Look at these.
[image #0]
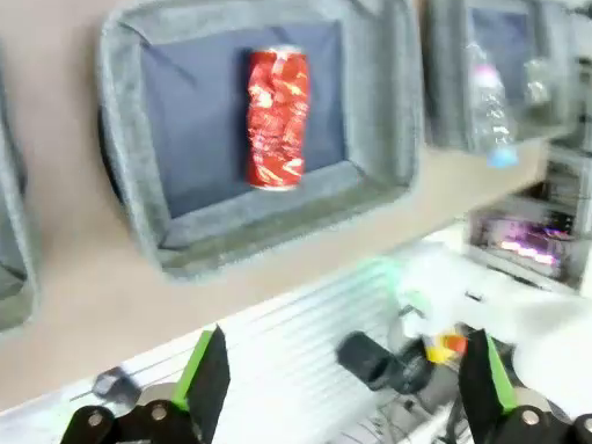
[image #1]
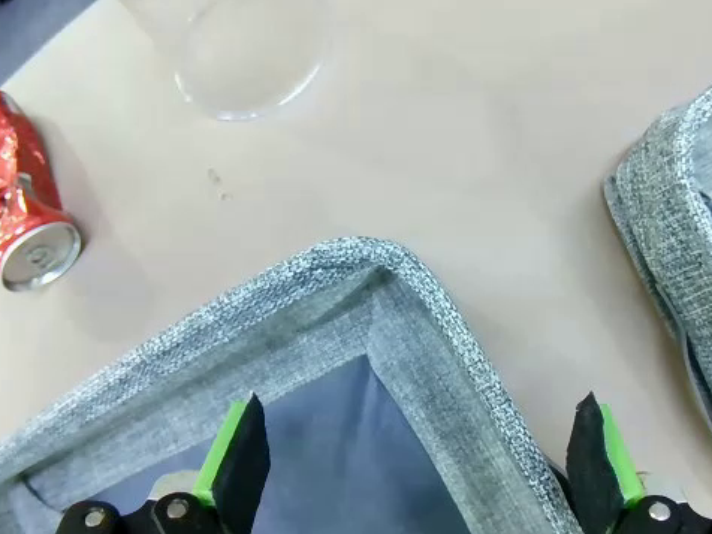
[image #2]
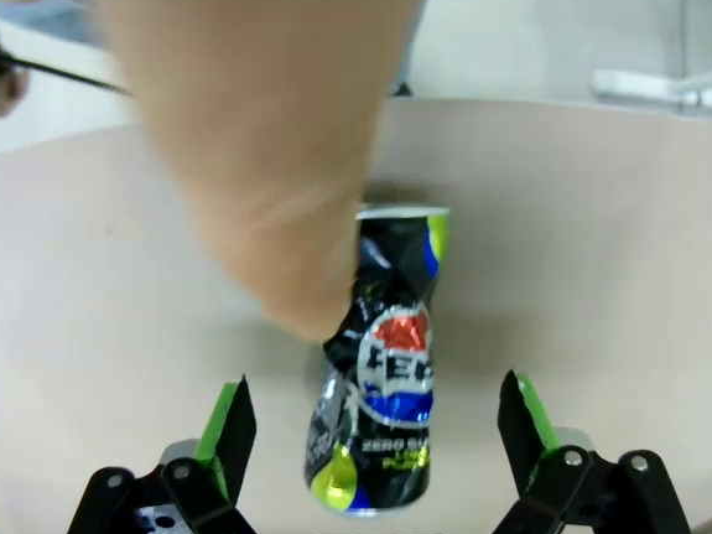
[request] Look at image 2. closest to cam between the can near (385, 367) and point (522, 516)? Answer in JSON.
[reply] {"answer": "point (522, 516)"}
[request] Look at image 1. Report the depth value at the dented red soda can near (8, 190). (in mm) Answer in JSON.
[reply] {"answer_mm": 245}
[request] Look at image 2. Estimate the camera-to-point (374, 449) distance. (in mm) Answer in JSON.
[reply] {"answer_mm": 146}
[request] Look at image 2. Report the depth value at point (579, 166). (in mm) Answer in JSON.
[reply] {"answer_mm": 166}
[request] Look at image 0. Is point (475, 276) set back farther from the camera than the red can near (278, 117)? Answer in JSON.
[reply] {"answer": true}
